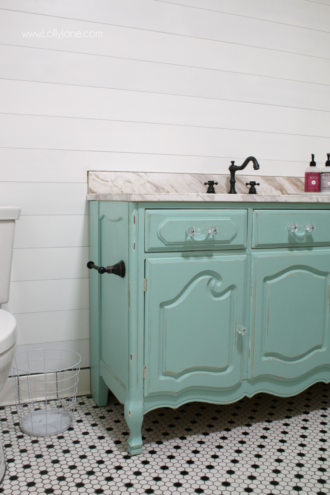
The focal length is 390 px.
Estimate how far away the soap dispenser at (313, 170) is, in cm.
189.4
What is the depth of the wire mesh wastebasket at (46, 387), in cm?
165.7
